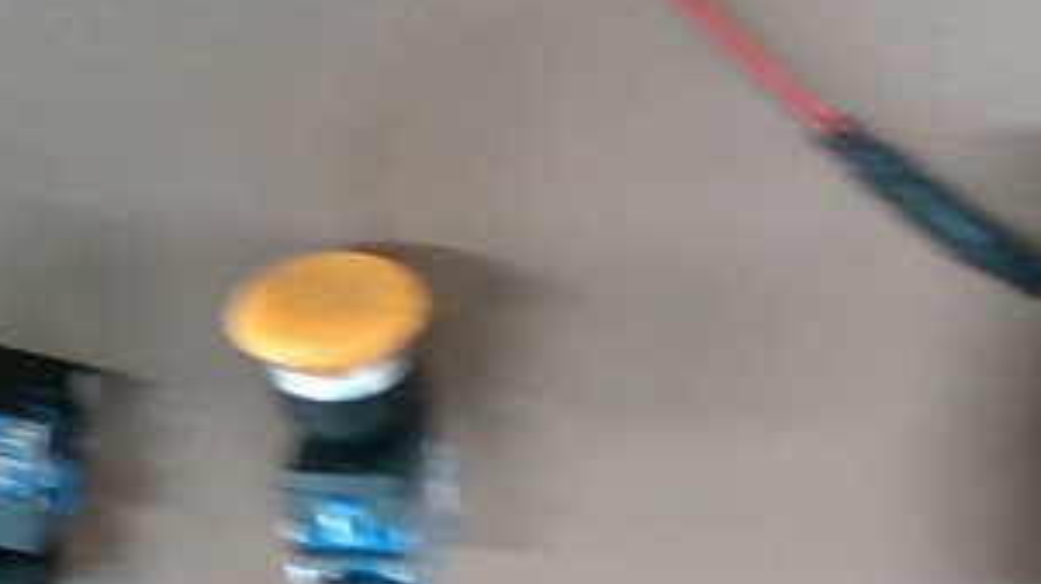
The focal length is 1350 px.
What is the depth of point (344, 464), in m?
0.295
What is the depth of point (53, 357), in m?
0.329
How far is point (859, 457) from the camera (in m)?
0.319
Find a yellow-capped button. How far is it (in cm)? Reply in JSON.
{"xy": [316, 312], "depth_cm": 28.0}
